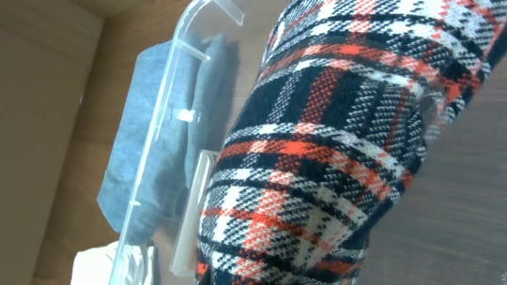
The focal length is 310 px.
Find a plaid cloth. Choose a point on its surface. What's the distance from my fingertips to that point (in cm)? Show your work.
Where the fingertips would meet: pixel (252, 279), depth ≈ 9.5 cm
Plaid cloth: pixel (336, 129), depth ≈ 7.6 cm
Forward = object depth - fingertip depth = 7.6 - 9.5 = -1.9 cm
Right of the fingertips ≈ 2.1 cm
Down from the fingertips ≈ -4.4 cm
Total distance = sqrt(forward^2 + right^2 + down^2) = sqrt((-1.9)^2 + 2.1^2 + (-4.4)^2) = 5.2 cm
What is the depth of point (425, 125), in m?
0.08
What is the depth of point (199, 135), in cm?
34.8
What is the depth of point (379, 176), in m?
0.08
